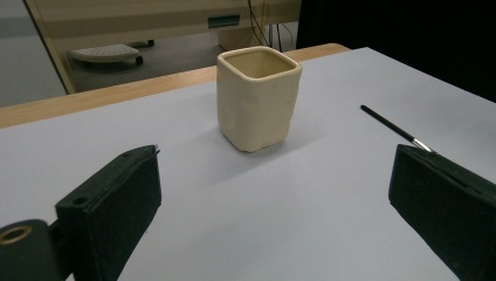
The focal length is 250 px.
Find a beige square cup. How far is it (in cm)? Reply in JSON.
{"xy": [254, 118], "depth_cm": 28.9}
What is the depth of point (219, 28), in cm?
157.6
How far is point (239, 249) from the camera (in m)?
0.233
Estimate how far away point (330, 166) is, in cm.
32.3
